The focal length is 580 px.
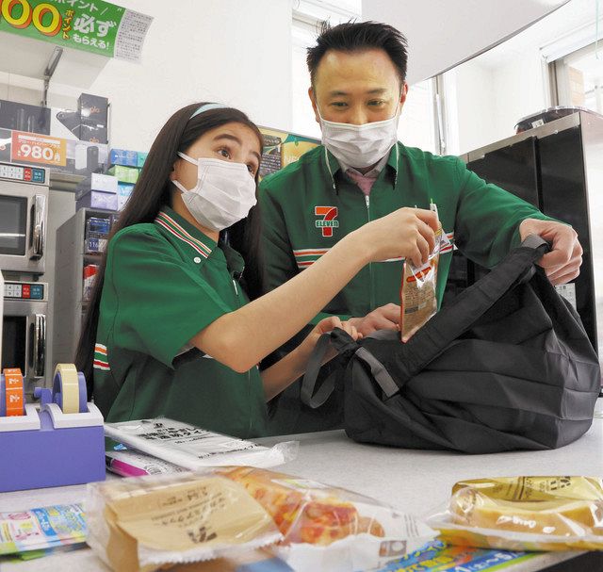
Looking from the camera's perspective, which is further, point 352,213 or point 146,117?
point 146,117

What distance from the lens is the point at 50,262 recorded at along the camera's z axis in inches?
137

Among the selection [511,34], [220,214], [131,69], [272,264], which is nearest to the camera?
[220,214]

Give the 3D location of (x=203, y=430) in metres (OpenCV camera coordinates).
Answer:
(-0.14, 0.21, 0.84)

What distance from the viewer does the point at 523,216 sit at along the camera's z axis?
1308 mm

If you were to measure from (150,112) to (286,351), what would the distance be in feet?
10.3

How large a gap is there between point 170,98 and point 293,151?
2175 millimetres

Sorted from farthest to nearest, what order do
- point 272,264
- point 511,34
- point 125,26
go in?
point 125,26, point 511,34, point 272,264

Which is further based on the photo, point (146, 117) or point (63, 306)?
point (146, 117)

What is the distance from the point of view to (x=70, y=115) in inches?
127

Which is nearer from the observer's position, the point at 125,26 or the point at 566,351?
the point at 566,351

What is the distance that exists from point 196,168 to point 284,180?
0.40m

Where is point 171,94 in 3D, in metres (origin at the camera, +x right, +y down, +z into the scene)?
(-0.91, -1.35, 4.08)

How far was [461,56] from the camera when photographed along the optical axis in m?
2.22

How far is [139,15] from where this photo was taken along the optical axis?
2.63 m

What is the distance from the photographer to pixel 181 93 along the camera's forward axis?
4.11m

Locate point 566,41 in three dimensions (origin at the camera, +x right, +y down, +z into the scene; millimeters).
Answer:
(2104, -1936, 4594)

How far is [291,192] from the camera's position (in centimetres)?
152

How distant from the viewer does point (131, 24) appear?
2.66 m

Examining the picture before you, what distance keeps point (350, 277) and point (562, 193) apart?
1201mm

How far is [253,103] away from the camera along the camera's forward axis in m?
4.46

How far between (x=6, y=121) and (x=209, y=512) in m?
3.11

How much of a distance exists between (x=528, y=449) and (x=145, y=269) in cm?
66
